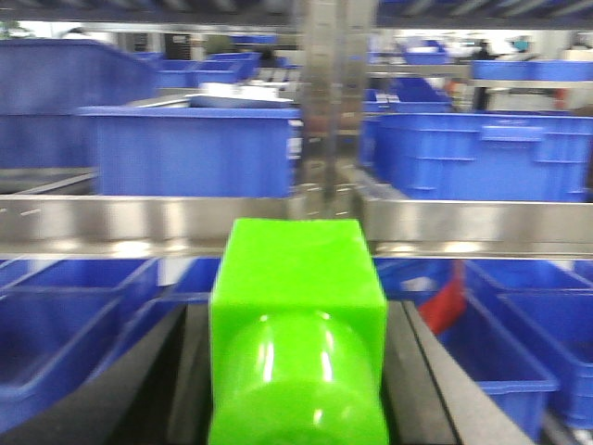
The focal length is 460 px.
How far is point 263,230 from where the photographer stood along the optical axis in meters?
0.111

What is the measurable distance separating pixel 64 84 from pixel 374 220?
0.693m

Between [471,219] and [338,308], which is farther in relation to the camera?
[471,219]

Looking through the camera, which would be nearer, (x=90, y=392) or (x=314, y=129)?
(x=90, y=392)

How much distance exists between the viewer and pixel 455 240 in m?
0.765

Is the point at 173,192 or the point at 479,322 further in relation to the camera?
the point at 479,322

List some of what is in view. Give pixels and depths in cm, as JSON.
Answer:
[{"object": "steel shelf rail", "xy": [139, 223], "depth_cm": 75.7}, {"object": "bright green block", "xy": [296, 324], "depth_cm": 8.2}]

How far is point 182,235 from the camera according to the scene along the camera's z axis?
2.490 feet

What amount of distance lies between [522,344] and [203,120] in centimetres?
90.9

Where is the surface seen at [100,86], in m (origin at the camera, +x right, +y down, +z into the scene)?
(-0.395, -0.247, 0.982)

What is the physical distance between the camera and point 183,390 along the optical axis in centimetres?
9.5

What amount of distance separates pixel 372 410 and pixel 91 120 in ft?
2.577

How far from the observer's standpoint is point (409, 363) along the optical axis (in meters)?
0.090

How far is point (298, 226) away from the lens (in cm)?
11.4

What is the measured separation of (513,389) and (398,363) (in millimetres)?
1010

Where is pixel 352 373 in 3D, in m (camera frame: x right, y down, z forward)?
(0.011, 0.029, 0.078)

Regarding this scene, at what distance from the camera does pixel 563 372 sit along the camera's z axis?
1002 mm

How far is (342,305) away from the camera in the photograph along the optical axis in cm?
8.4
